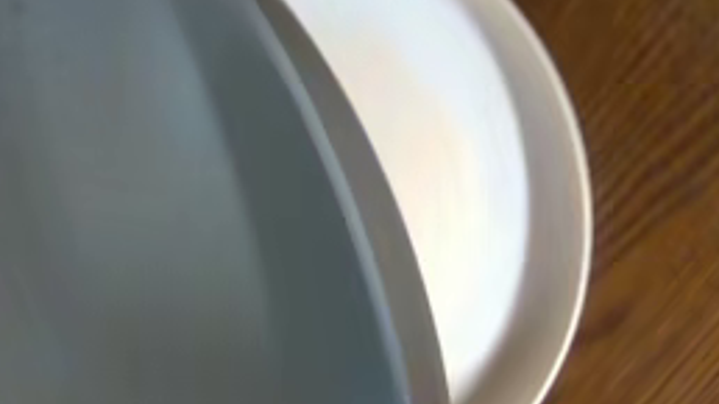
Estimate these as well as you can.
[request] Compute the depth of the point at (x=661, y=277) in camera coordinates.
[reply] 10.1 inches
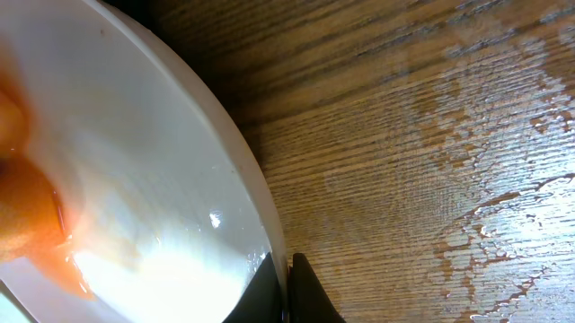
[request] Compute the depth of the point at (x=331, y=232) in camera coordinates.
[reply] 5.0 inches
